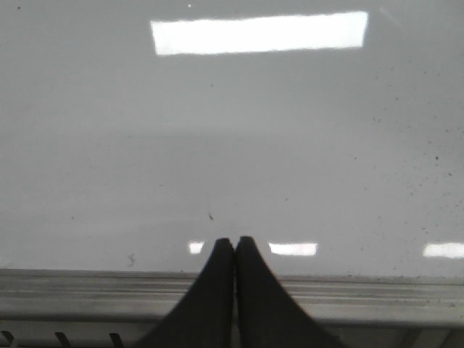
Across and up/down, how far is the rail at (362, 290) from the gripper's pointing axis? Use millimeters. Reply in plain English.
The sideways and vertical offset from the gripper's axis to the rail at (362, 290) is 58 mm to the right and 40 mm down.
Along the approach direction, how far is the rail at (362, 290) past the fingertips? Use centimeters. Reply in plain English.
The gripper's remaining advance to be level with the rail at (362, 290) is 3.4 cm.
